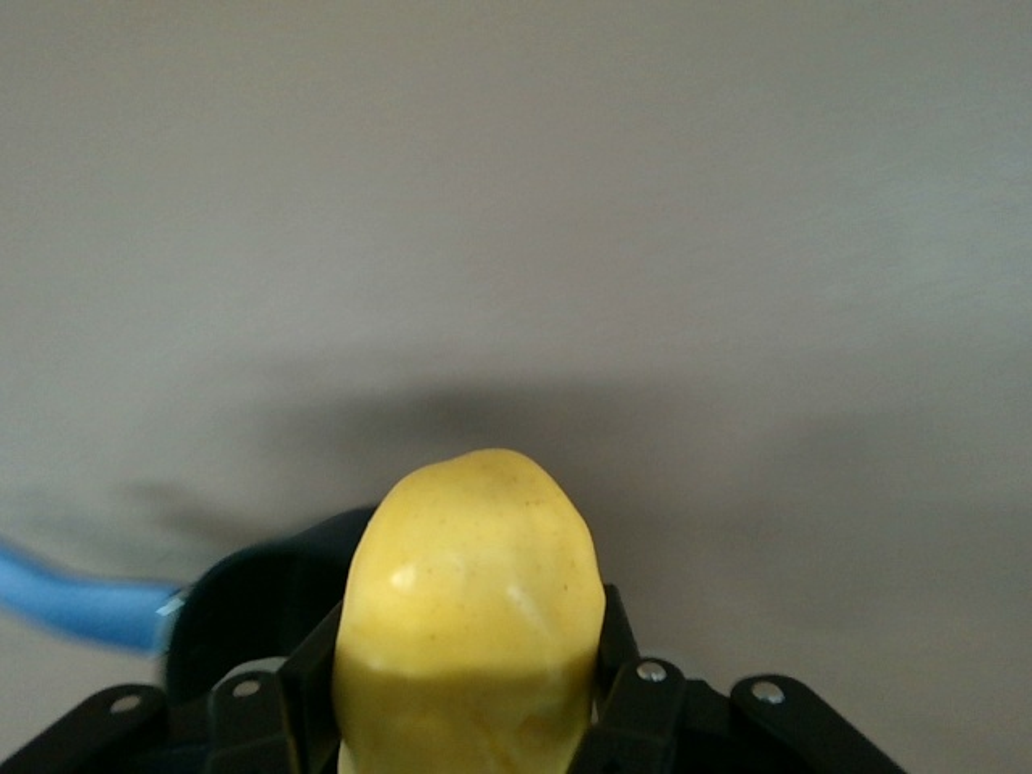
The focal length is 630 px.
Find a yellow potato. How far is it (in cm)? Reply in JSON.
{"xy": [471, 621], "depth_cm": 12.7}
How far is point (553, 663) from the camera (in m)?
0.126
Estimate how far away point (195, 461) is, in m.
0.378
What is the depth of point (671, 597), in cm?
29.9
